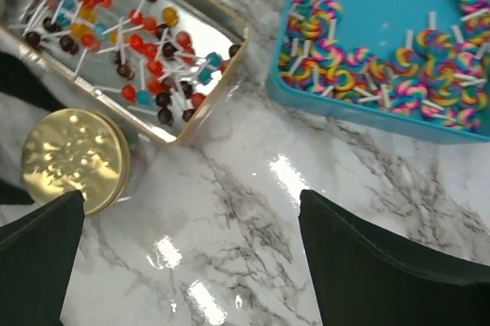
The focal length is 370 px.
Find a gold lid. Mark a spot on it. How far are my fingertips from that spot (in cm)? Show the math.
Where the fingertips would meet: at (190, 200), depth: about 14.9 cm
Gold lid: at (76, 158), depth: about 27.6 cm
Ahead = object depth - fingertip depth = 27.6 - 14.9 = 12.7 cm
Right of the fingertips: about -9.0 cm
Down from the fingertips: about -1.4 cm
Total distance = sqrt(ahead^2 + right^2 + down^2) = sqrt(12.7^2 + (-9.0)^2 + (-1.4)^2) = 15.6 cm
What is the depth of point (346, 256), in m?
0.099
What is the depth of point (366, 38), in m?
0.327
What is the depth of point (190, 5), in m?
0.338
